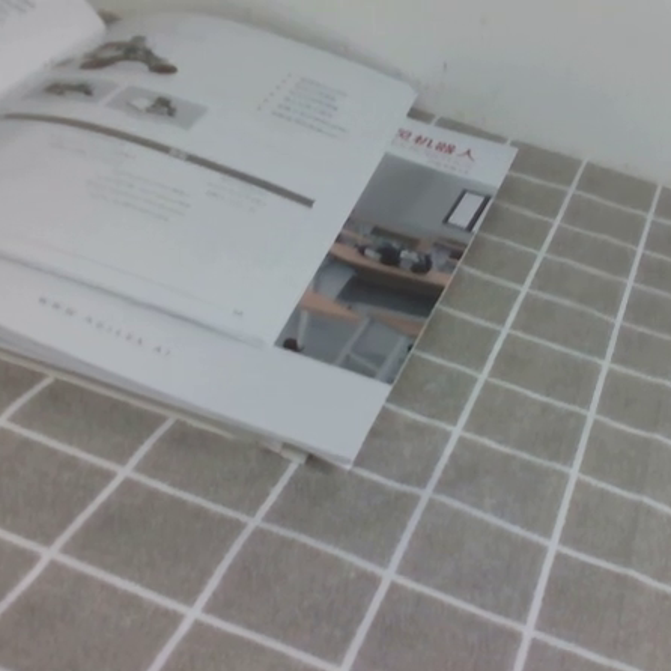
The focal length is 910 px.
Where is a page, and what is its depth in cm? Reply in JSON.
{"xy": [208, 149], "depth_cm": 45.1}
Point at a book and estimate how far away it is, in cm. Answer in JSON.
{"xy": [211, 224], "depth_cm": 40.7}
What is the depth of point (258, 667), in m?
0.271
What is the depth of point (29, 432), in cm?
32.1
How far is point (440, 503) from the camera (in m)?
0.334
